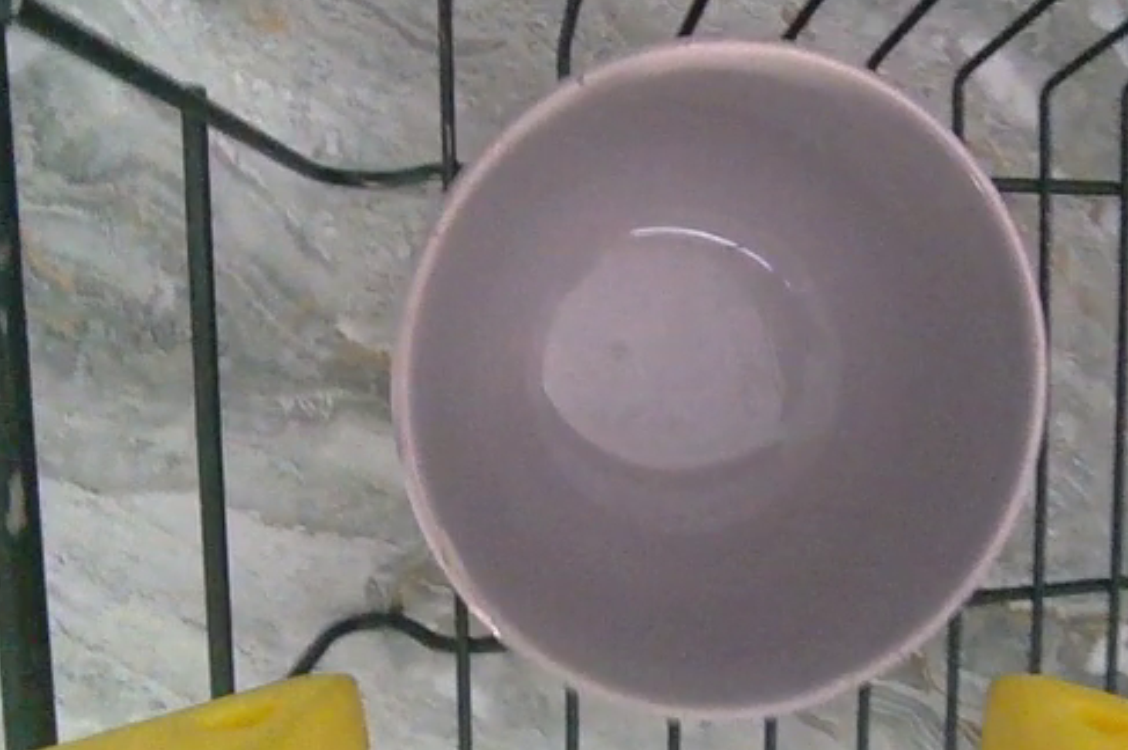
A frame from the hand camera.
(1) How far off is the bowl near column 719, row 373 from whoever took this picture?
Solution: Looking through the camera, the bowl near column 719, row 373 is about 24.4 cm away.
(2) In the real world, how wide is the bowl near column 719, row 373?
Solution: Width-wise, the bowl near column 719, row 373 comes in at 11.3 cm.
